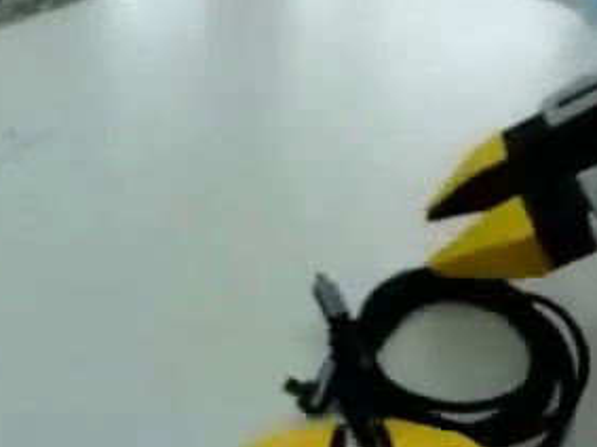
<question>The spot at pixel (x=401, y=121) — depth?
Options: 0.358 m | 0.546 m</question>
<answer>0.358 m</answer>
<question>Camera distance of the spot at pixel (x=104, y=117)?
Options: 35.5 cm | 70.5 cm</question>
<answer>35.5 cm</answer>
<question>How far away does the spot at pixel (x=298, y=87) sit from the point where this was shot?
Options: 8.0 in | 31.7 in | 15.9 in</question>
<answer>15.9 in</answer>
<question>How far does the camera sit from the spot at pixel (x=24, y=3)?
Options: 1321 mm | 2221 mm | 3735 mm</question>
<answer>2221 mm</answer>
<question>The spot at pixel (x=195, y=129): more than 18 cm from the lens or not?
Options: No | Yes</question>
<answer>Yes</answer>
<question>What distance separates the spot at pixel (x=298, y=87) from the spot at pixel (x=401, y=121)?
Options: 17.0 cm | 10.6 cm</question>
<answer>10.6 cm</answer>
